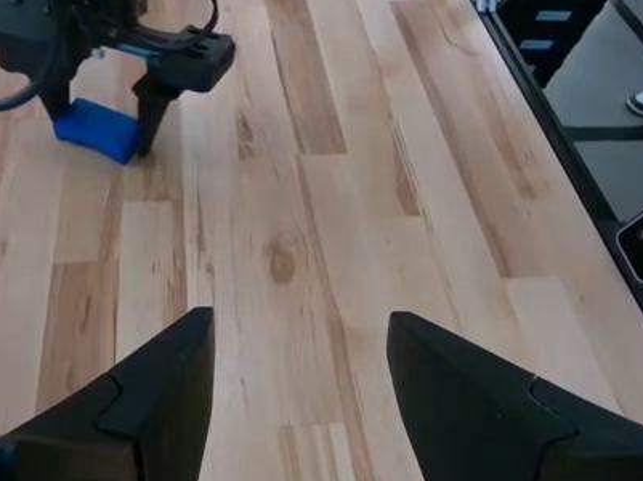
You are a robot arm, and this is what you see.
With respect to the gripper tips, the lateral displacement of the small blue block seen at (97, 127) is 12.9cm to the left.
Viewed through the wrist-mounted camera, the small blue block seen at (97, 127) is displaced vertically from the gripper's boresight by 1.0cm up.
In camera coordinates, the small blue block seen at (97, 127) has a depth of 38.8cm.
